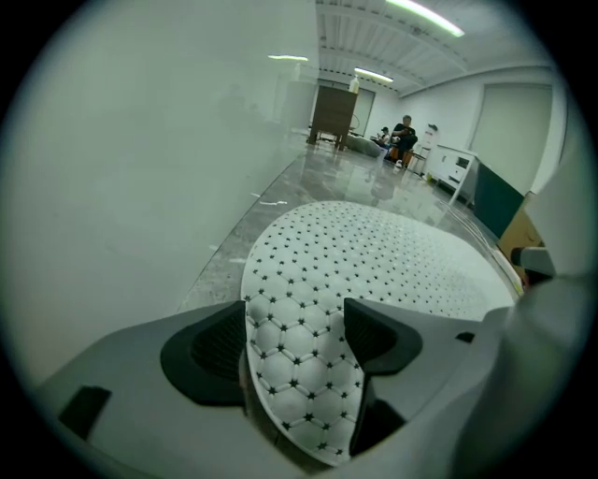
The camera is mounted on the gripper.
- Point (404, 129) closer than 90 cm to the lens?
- nope
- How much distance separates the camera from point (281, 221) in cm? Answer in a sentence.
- It's 19.8 cm away.
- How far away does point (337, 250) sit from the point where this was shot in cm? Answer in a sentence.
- It's roughly 17.2 cm from the lens.
